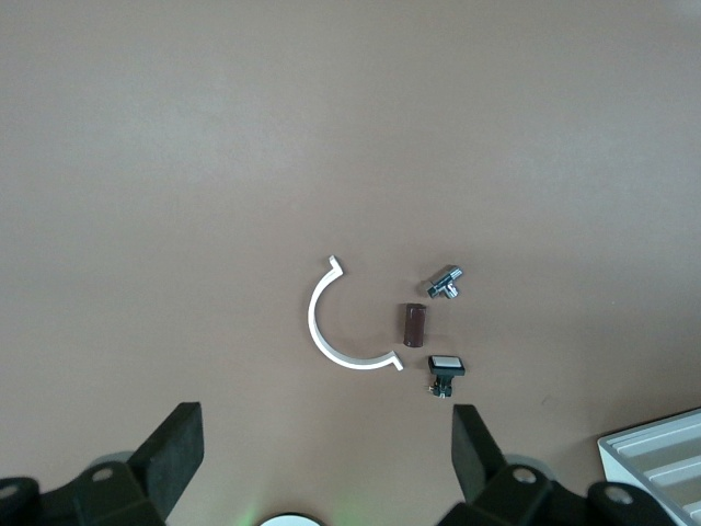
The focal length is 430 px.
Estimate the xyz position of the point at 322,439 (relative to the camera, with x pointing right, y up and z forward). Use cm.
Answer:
(-5.1, -27.7, 68.2)

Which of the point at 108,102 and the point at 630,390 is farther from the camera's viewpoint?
the point at 630,390

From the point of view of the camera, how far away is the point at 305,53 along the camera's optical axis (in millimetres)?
575

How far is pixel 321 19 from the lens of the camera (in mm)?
568

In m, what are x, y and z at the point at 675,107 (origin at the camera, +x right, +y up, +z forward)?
(0.455, 0.226, 0.596)

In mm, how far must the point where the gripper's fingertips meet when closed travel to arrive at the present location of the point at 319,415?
540

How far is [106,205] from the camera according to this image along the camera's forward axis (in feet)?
1.995

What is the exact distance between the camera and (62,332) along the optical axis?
0.642 metres

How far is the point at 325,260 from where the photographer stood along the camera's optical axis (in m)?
0.628

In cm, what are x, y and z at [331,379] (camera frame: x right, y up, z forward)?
(-3.5, -17.5, 66.3)

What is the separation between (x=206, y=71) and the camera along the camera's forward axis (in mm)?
578

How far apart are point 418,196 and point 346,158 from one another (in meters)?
0.117

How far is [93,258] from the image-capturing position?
622 millimetres

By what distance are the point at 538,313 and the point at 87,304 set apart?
68.5 cm

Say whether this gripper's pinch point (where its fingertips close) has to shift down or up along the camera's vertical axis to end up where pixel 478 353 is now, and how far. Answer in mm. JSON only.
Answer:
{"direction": "down", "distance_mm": 71}

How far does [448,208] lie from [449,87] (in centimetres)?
16.8

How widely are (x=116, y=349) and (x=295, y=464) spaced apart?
0.335 metres

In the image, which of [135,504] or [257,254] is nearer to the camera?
[135,504]

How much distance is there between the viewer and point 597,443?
26.69 inches

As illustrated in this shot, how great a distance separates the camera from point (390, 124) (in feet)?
1.950

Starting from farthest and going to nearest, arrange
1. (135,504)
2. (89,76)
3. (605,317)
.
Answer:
(605,317)
(89,76)
(135,504)

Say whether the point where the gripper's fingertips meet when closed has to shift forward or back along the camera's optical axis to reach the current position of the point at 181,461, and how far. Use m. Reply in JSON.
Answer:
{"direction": "back", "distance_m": 0.029}

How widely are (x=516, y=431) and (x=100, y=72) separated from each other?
0.818 metres

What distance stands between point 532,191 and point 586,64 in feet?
0.607

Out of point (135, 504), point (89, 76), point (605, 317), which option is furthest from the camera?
point (605, 317)

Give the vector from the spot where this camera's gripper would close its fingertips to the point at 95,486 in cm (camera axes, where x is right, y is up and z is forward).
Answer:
(-5.3, 0.9, -6.1)

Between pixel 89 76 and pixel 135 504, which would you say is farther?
pixel 89 76
